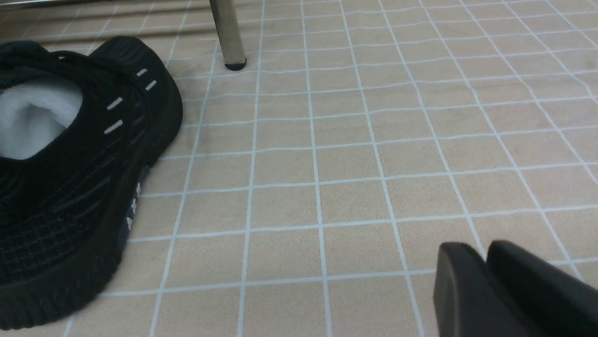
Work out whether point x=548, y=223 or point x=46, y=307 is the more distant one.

Point x=548, y=223

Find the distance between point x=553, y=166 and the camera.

Around 316 millimeters

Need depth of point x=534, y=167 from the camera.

Around 317 millimeters

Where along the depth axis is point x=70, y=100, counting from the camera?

Around 261 millimeters

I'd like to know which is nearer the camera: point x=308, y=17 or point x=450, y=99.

Point x=450, y=99

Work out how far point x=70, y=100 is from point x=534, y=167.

Around 322 millimeters

